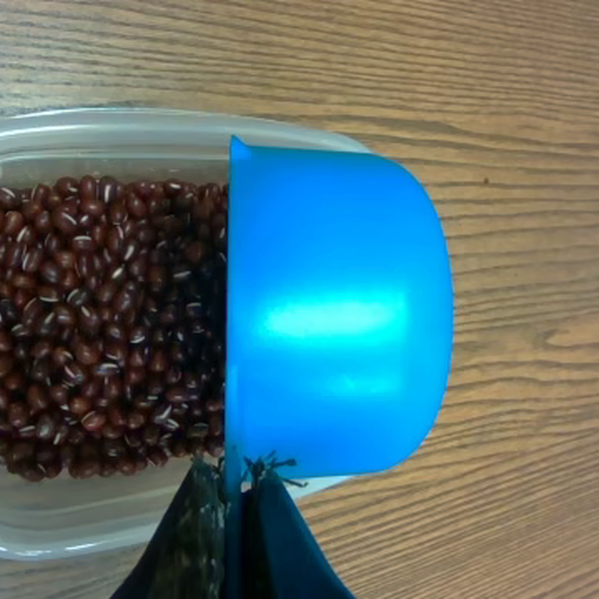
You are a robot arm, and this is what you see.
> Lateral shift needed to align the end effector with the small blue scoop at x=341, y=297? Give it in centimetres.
About 1.9 cm to the right, I think.
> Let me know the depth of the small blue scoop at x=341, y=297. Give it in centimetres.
Maybe 10.8 cm.
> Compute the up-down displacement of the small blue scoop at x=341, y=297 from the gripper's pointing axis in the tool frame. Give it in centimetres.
Looks like 2.6 cm up.
